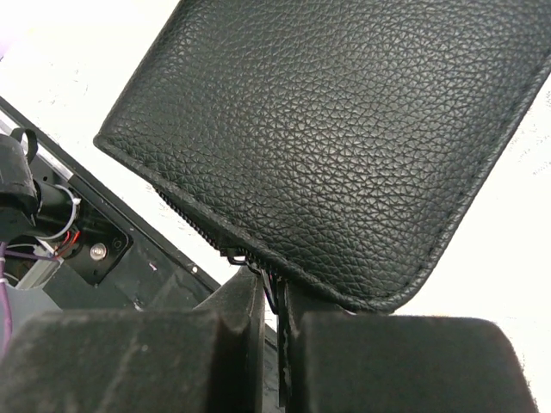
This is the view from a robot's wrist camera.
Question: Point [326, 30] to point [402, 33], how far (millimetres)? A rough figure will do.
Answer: 20 mm

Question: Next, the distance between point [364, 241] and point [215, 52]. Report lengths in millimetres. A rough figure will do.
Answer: 65 mm

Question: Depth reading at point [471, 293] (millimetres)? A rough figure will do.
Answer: 320 mm

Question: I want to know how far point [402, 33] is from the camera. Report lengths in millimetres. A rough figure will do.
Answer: 91 mm

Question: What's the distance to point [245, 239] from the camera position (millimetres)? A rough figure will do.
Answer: 87 mm

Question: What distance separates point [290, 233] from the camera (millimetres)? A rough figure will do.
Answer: 86 mm

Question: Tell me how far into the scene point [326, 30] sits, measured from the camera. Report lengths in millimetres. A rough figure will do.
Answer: 93 mm

